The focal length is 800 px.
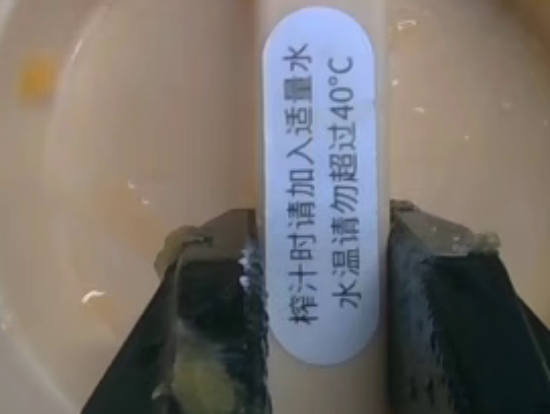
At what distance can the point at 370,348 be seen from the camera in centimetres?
9.4

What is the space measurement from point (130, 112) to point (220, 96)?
1.4 centimetres

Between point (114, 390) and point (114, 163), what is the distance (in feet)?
0.176

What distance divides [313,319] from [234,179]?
0.092ft

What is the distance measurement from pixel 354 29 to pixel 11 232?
52 mm

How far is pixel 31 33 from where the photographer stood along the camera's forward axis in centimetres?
11.0

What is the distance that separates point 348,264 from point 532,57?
0.050 metres

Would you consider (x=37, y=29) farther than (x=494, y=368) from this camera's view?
Yes

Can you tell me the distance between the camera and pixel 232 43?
0.378 ft

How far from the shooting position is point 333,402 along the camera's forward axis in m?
0.094

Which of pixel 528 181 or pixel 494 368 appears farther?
pixel 528 181

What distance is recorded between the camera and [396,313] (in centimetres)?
9.0

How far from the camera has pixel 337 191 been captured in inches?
3.66

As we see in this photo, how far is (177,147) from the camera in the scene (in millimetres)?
116

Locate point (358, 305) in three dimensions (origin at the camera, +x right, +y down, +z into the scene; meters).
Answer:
(0.009, 0.011, 0.093)

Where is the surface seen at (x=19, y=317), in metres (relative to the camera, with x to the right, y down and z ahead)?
(-0.033, 0.014, 0.104)

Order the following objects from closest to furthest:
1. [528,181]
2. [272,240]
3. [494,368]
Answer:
[494,368] → [272,240] → [528,181]

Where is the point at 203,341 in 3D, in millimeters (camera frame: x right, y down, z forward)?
(-6, 12, 72)

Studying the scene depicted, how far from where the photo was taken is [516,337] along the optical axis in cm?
7.3

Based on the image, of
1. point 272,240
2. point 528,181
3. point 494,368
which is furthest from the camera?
point 528,181

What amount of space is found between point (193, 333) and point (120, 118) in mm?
53

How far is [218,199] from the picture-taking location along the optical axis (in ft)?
0.372

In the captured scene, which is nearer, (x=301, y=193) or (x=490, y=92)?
(x=301, y=193)
